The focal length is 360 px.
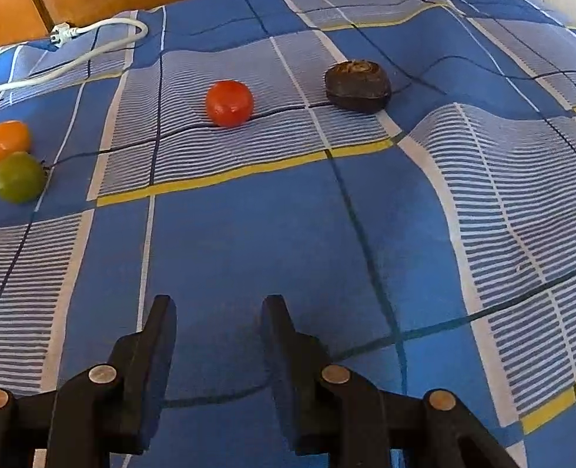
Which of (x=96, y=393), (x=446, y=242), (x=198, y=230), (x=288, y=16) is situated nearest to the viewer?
(x=96, y=393)

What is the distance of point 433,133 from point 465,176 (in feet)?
0.096

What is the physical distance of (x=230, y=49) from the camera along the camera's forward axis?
10.39 inches

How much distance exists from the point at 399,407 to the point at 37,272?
16.7cm

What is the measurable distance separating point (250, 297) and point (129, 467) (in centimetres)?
7.8

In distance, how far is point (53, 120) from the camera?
0.230 meters

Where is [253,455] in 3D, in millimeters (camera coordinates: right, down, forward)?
(-8, 69, 97)

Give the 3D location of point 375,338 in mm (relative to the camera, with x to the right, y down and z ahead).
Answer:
(30, 35, 115)

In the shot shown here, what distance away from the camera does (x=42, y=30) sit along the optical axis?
13.28 inches

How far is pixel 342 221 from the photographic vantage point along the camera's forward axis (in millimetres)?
156

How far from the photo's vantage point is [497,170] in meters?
0.160

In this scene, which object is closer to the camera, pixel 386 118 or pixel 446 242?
pixel 446 242

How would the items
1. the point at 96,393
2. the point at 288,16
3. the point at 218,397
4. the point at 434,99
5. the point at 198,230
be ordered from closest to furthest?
the point at 96,393, the point at 218,397, the point at 198,230, the point at 434,99, the point at 288,16

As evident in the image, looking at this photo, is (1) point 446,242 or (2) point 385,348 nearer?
(2) point 385,348

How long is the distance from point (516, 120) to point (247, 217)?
0.184 meters

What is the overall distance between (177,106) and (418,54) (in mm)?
180

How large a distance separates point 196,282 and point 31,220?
0.117 m

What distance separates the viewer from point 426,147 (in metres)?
0.163

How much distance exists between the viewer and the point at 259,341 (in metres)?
0.125

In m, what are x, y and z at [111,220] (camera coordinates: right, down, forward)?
(-0.088, -0.006, 0.167)

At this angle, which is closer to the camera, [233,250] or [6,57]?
[233,250]

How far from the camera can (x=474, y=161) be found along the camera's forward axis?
0.516 ft

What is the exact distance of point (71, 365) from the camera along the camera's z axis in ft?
0.388
